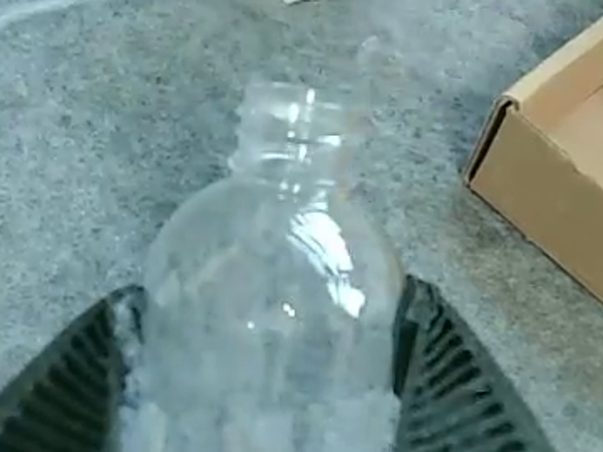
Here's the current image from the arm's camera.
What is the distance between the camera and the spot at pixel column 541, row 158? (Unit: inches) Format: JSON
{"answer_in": 8.2}

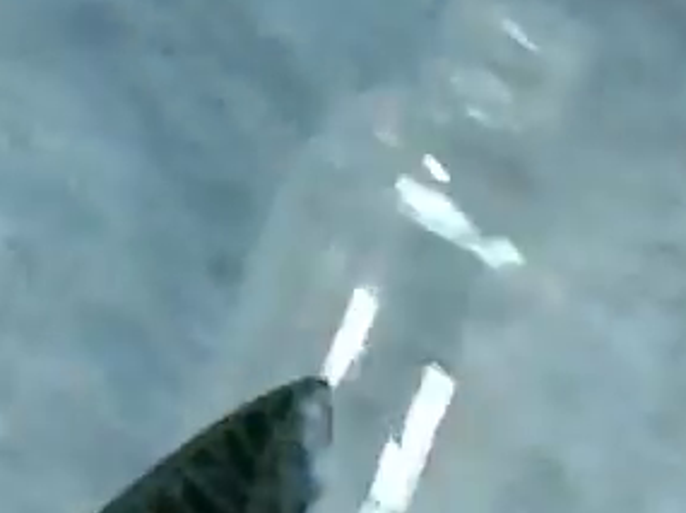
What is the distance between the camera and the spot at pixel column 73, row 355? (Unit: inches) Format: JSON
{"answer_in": 6.7}

